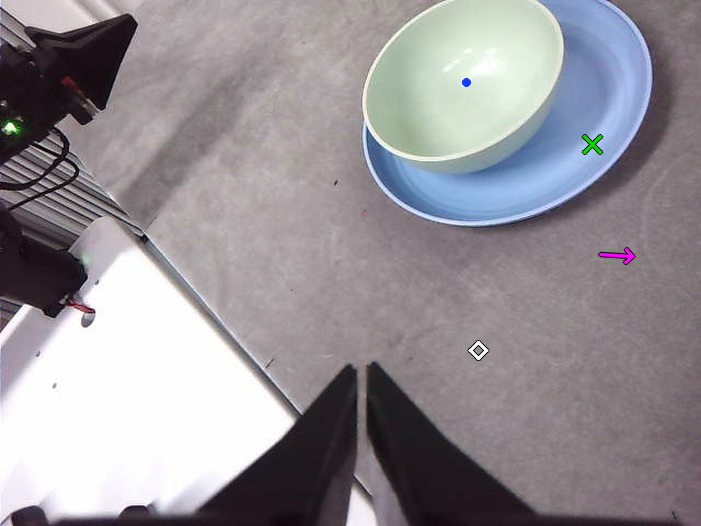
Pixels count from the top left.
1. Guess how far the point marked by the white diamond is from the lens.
~31.9 centimetres
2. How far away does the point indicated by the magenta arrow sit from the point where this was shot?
~29.9 centimetres
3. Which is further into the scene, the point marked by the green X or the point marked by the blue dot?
the point marked by the blue dot
